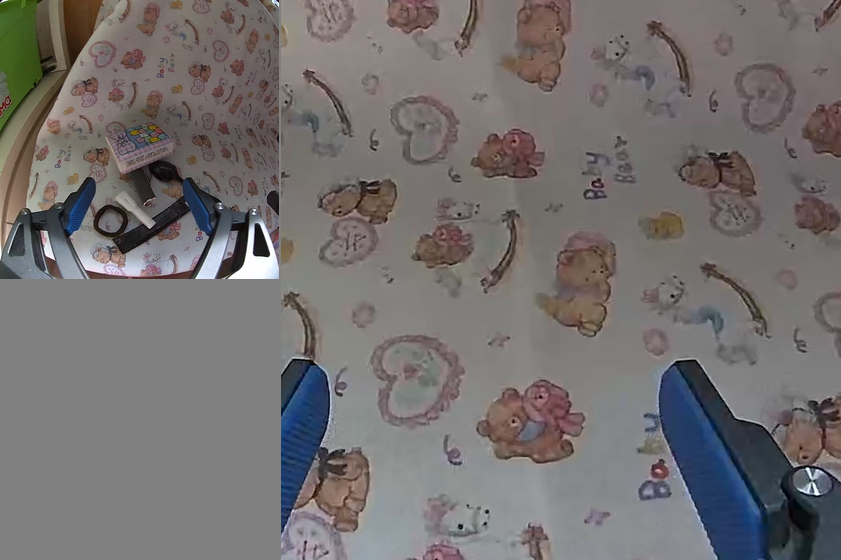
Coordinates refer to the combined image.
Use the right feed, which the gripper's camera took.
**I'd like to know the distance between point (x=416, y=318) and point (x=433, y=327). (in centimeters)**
0.8 cm

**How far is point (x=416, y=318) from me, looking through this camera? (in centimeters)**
20.4 cm

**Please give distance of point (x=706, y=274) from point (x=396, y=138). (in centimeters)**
16.0 cm

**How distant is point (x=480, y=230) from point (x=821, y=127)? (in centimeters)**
18.2 cm

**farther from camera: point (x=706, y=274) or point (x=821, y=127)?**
Point (x=821, y=127)

